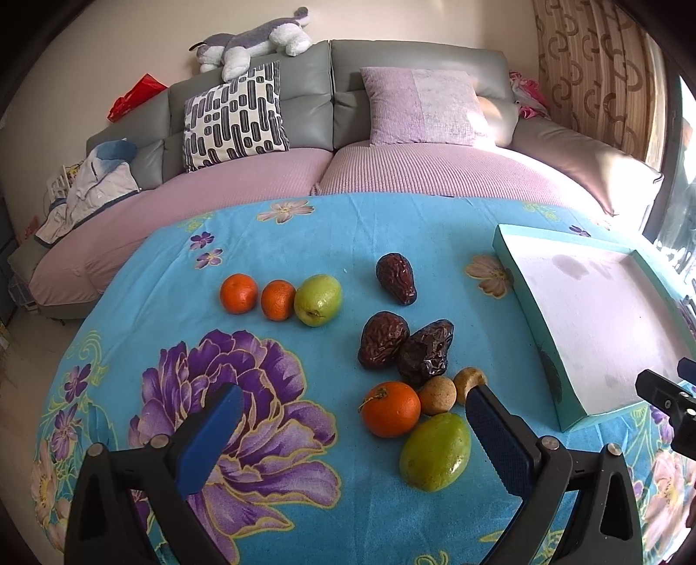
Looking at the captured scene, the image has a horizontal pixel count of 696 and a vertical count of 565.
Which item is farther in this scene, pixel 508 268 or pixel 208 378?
pixel 508 268

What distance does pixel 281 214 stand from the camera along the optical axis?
1.244 ft

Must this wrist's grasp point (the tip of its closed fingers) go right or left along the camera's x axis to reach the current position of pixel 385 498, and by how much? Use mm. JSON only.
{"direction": "right", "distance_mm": 19}

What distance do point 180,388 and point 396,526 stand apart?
187mm

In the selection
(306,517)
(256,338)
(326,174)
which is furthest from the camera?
(326,174)

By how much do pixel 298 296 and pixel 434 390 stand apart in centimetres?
12.8

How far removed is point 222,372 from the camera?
0.621 feet

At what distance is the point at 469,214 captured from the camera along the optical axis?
13.75 inches

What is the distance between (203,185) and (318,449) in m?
0.702

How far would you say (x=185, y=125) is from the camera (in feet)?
2.171

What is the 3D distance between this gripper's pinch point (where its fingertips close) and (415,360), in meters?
0.054

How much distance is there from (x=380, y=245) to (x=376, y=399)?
0.200 meters

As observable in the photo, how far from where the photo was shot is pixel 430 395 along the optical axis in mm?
154

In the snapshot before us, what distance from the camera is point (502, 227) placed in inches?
10.49

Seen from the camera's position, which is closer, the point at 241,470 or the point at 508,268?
the point at 241,470

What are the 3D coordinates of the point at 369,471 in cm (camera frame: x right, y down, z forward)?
(1.0, 9.9, 13.9)

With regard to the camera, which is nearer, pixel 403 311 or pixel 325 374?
pixel 325 374

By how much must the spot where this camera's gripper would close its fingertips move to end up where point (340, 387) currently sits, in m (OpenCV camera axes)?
(-0.008, 0.022, 0.051)

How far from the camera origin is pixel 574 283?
0.234 m

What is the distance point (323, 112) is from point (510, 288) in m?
0.950

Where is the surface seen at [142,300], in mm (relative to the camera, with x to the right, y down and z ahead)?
(-264, -7, 259)

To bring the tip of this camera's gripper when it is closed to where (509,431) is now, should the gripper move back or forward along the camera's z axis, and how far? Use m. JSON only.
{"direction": "back", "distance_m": 0.060}

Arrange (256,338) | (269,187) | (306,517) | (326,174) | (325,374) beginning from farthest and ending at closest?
(326,174), (269,187), (256,338), (325,374), (306,517)

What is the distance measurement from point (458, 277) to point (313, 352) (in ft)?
0.539

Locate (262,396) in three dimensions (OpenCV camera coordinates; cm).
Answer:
(-6.5, 6.5, 17.7)

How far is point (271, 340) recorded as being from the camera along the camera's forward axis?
215 millimetres

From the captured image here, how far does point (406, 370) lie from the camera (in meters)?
0.167
